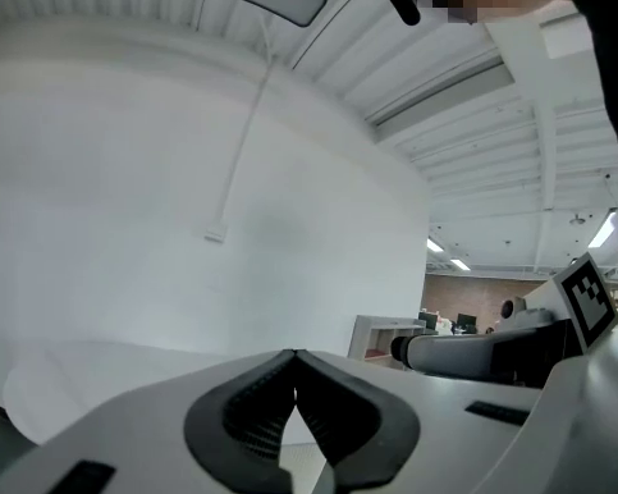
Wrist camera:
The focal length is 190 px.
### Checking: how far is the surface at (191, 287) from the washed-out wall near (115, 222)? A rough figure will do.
Straight line: 0.44m.

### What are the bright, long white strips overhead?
Ceiling lights

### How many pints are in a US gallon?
There are 8 pints in a US gallon.

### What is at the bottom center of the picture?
It is a black gripper with two curved, ribbed fingers.

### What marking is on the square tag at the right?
It has a black square border with a blocky black-and-white pattern inside.

